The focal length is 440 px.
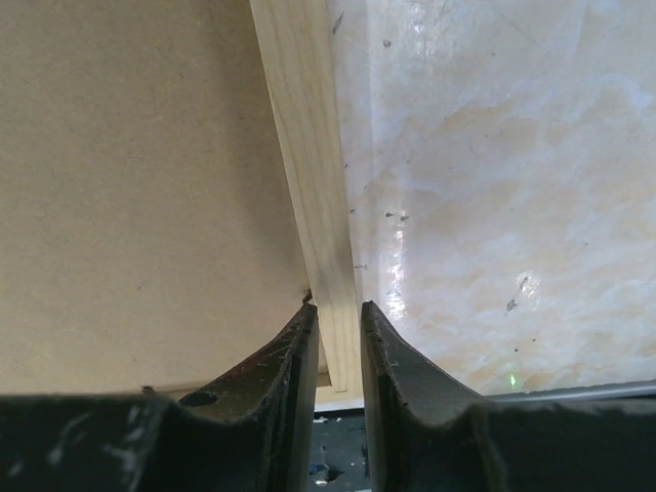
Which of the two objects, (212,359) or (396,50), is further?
(212,359)

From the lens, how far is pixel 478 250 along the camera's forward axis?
0.165m

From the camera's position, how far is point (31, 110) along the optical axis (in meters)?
0.117

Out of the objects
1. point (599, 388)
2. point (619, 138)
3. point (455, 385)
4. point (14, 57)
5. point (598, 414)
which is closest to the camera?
point (598, 414)

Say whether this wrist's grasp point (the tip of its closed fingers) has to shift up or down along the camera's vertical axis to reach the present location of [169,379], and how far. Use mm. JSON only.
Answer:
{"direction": "down", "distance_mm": 39}

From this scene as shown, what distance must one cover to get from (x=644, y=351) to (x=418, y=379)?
0.699 feet

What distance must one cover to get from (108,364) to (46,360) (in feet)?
0.076

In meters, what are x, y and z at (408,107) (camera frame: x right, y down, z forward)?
(0.023, -0.039, 0.123)

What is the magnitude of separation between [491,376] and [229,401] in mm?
199

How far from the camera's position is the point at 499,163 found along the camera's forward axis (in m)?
0.138

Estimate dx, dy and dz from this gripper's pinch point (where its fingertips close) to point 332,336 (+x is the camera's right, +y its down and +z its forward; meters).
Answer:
(-0.002, 0.016, 0.034)

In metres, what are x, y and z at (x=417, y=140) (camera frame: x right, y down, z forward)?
(0.027, -0.031, 0.131)

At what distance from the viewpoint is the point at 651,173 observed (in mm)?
144

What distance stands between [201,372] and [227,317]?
1.64 inches

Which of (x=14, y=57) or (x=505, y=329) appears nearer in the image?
(x=14, y=57)

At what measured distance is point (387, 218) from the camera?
15.1cm

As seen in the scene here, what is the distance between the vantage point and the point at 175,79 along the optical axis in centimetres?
11.4

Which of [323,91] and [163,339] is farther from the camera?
[163,339]

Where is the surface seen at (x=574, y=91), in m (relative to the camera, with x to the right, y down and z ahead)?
(0.070, -0.044, 0.122)

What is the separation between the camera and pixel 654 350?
0.227 meters

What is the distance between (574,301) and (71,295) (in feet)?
0.668

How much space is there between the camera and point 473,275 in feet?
0.573

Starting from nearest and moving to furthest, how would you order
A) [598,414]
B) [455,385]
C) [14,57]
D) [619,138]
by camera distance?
[598,414]
[455,385]
[14,57]
[619,138]

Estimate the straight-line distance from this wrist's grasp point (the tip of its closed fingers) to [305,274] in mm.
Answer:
22

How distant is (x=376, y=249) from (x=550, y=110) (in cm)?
7.2

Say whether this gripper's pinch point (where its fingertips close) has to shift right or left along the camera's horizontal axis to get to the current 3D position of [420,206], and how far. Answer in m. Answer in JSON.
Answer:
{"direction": "right", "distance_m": 0.027}

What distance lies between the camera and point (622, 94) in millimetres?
123
